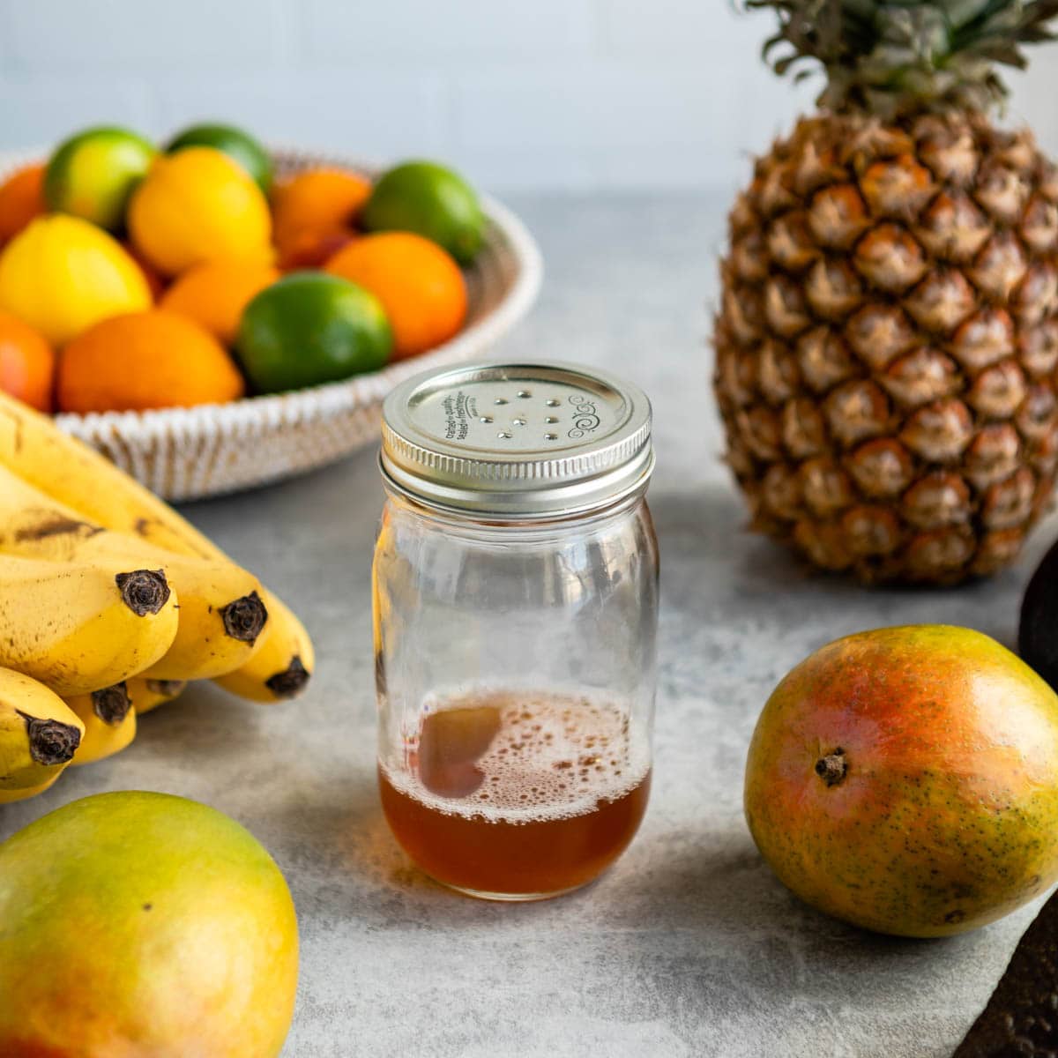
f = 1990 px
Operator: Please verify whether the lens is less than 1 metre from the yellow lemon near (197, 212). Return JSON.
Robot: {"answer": true}
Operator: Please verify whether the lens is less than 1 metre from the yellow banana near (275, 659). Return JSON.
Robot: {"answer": true}
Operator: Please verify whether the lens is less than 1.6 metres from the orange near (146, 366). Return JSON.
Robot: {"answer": true}
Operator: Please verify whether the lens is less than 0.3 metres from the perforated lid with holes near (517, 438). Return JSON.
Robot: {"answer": false}
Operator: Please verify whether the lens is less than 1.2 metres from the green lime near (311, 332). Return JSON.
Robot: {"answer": true}
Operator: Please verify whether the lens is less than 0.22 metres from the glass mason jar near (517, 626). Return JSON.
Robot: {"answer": false}
